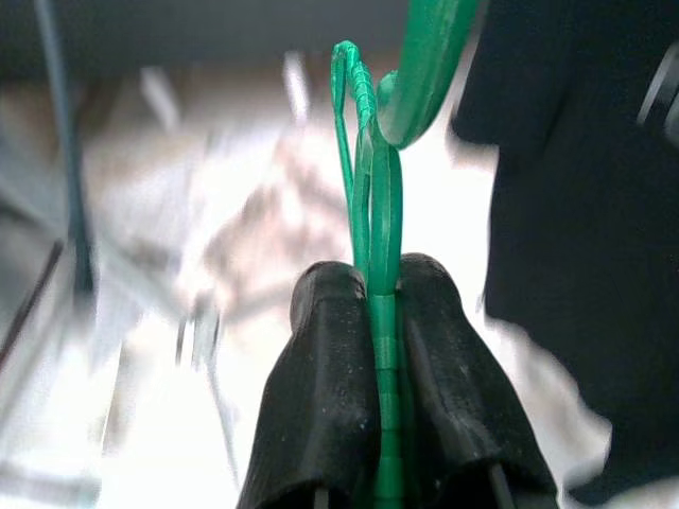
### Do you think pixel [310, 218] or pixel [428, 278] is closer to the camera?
Pixel [428, 278].

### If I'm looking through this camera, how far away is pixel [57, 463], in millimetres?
784 millimetres.

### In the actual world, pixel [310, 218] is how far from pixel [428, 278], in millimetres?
932 millimetres.

